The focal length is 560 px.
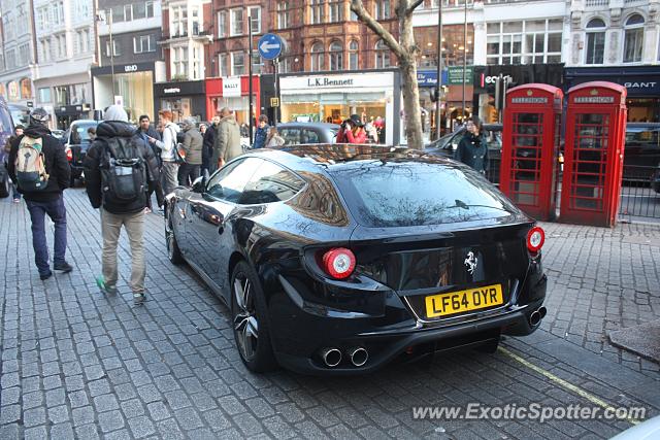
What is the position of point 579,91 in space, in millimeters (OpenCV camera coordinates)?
(4199, -2174, 9477)

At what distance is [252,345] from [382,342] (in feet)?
3.67

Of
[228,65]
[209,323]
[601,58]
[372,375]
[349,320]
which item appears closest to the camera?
[349,320]

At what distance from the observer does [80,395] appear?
12.3 feet

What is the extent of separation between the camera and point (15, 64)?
72.9 meters

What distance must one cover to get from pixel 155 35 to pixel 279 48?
39.0m

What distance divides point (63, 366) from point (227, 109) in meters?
7.53

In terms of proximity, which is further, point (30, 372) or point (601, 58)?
point (601, 58)

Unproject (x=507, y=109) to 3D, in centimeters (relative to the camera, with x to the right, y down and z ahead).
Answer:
(324, -201, 1023)

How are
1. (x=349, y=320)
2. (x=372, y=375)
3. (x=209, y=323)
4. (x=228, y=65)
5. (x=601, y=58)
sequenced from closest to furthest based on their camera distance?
1. (x=349, y=320)
2. (x=372, y=375)
3. (x=209, y=323)
4. (x=601, y=58)
5. (x=228, y=65)

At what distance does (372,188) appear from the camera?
3844 millimetres

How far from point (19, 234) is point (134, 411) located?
7.16 metres

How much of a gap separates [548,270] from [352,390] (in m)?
3.97

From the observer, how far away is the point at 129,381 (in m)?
3.93

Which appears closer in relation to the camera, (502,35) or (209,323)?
(209,323)

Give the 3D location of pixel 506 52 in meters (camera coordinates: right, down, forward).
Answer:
(10.12, -9.62, 32.16)

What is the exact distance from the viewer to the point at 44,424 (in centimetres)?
339

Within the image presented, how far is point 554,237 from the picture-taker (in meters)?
8.83

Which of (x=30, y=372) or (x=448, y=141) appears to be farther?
(x=448, y=141)

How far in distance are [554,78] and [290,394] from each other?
30.7m

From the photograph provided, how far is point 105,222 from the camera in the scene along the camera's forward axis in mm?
5586

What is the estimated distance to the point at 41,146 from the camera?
630 centimetres

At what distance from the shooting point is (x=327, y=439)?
3195 millimetres
